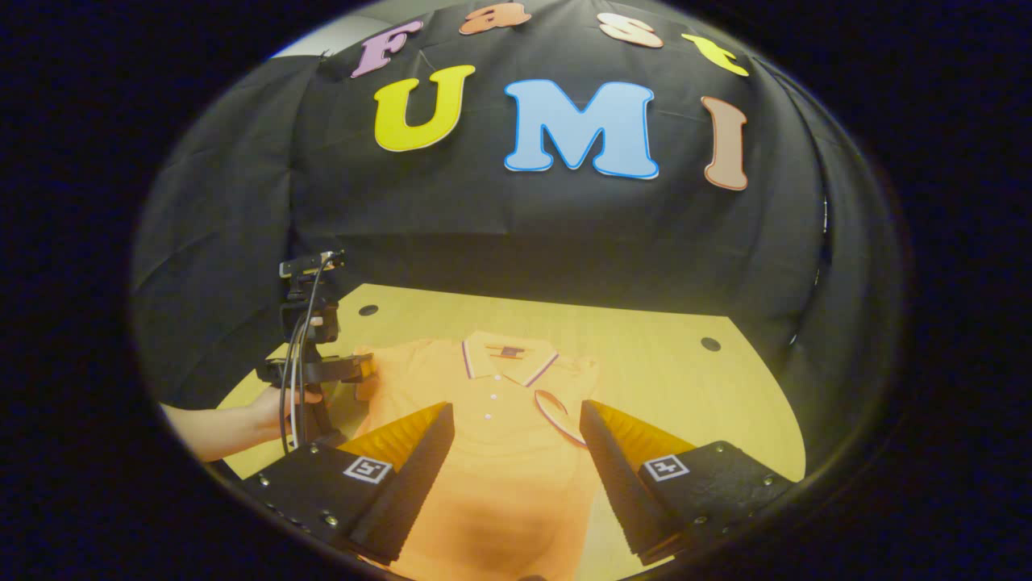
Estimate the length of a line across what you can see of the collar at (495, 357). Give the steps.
Actual span ≈ 15.0 cm
Edge pixels: (463, 353), (550, 365)
Apparent span = sqrt((550 - 463)^2 + (365 - 353)^2) = 88 px
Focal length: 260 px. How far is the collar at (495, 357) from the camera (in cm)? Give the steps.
Depth = focal length * actual span / apparent span = 260 * 15.0 / 88 = 44.3 cm
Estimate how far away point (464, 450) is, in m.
0.258
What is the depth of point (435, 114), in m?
0.441
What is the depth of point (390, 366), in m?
0.389
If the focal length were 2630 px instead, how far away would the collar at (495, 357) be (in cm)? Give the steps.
Depth = focal length * actual span / apparent span = 2630 * 15.0 / 88 = 448.3 cm
